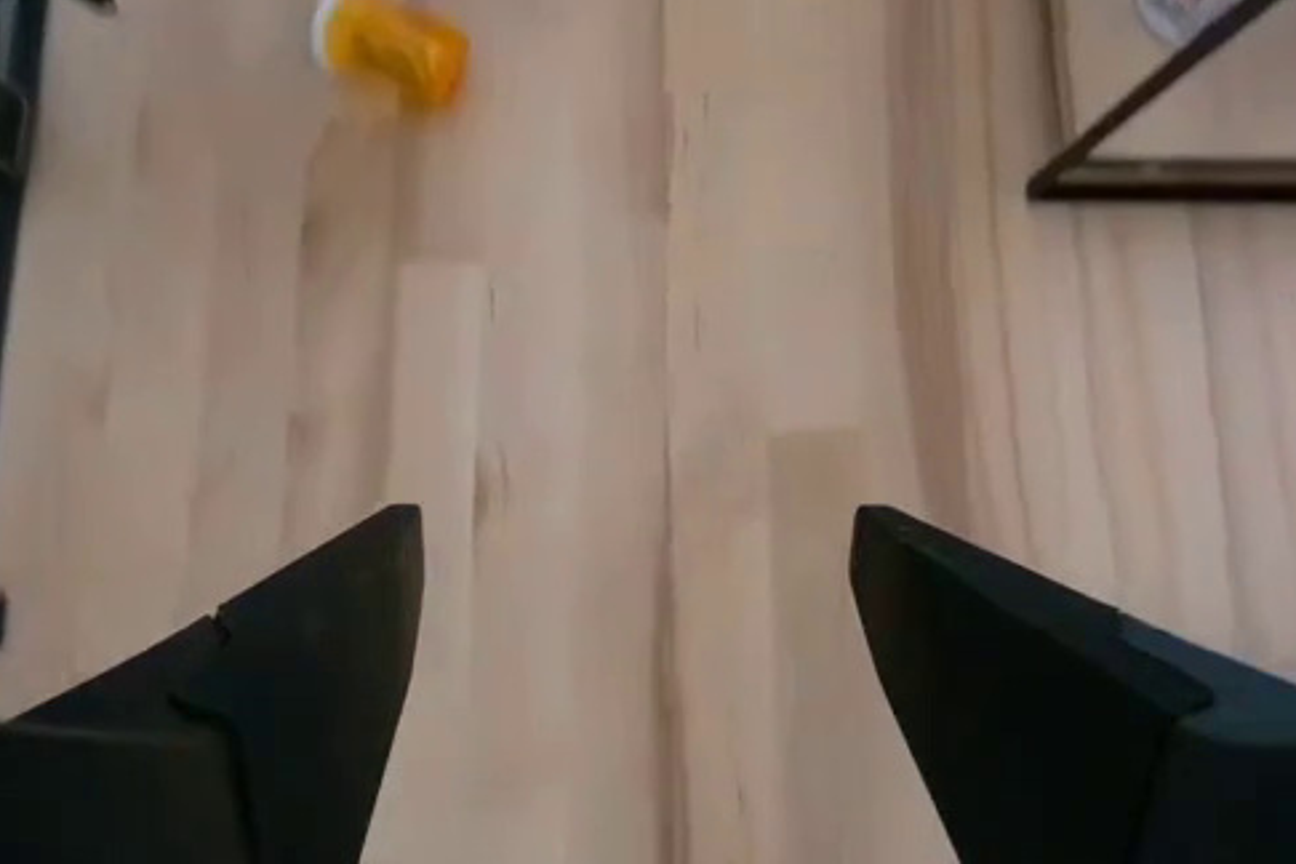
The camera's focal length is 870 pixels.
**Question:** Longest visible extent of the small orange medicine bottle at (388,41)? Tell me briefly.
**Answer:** The estimate for the length of the small orange medicine bottle at (388,41) is 7.5 centimetres.

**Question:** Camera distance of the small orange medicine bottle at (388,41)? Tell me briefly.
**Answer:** The camera is separated from the small orange medicine bottle at (388,41) by 42.1 centimetres.

